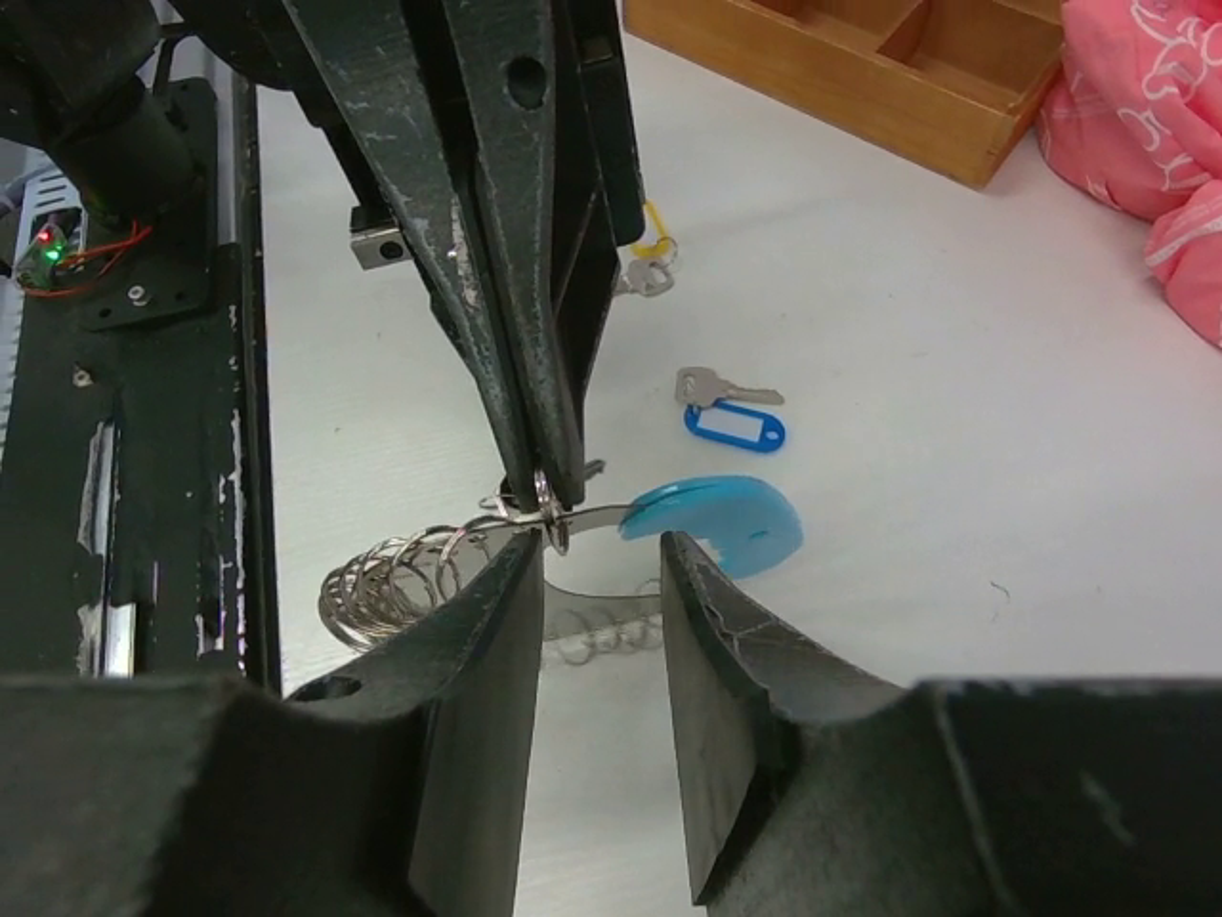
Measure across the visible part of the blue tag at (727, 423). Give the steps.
Actual size ~ 4.8 cm
Edge pixels: (686, 412), (784, 439)
Size in the image = sqrt((784 - 686)**2 + (439 - 412)**2) = 102 px
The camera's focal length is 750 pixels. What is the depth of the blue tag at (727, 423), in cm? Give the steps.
Distance from the camera = focal length * actual size / size in the image = 750 * 4.8 / 102 = 35.3 cm
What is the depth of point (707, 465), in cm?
35.0
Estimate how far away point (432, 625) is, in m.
0.096
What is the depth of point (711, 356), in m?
0.377
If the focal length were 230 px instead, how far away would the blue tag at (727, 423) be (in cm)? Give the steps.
Distance from the camera = focal length * actual size / size in the image = 230 * 4.8 / 102 = 10.8 cm
